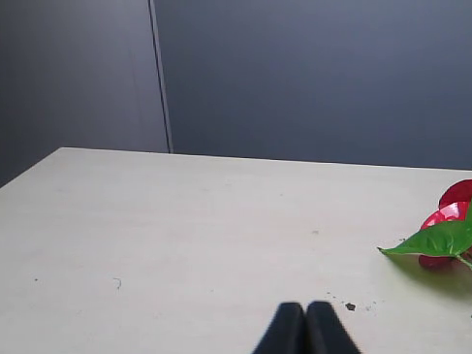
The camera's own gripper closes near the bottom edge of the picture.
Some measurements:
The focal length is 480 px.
[request] Tell me how far the end effector's fingertips are from the flower at (x=454, y=203).
A. 69.9 cm
B. 121.2 cm
C. 40.3 cm
D. 210.1 cm
[reply] C
